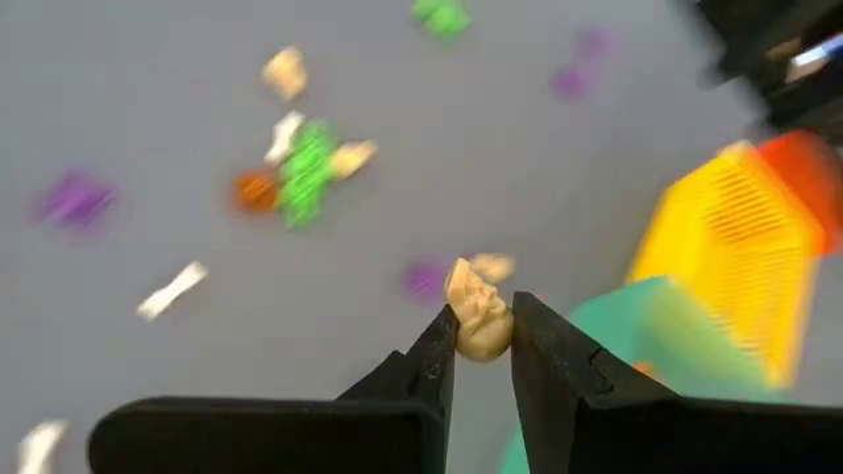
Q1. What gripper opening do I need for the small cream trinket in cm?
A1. ~1.2 cm

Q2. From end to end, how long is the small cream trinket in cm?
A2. ~2.3 cm

